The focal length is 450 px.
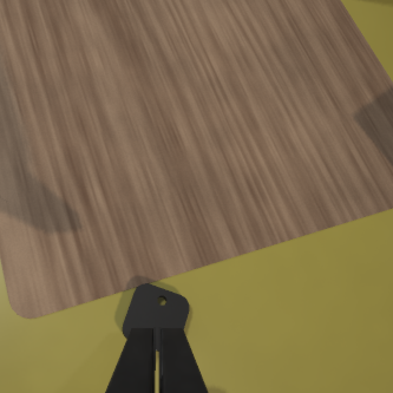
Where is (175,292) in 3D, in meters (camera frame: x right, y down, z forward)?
(-0.009, 0.041, 0.189)

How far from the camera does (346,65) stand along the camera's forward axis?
262mm

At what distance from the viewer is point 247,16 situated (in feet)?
0.865

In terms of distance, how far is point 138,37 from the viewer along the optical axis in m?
0.241

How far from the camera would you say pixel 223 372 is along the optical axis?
0.591 ft

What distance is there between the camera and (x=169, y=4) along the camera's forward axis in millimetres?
256

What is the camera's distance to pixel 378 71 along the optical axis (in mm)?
265

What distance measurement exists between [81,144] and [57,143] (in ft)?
0.036

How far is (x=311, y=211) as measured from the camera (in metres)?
0.218

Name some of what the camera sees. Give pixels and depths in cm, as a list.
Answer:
- key [153, 311]: 18.0 cm

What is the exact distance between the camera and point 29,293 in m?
0.176

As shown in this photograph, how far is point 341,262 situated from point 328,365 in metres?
0.046

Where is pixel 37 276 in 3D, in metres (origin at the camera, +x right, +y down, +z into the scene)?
(-0.066, 0.033, 0.179)

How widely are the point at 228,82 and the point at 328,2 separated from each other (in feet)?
0.311
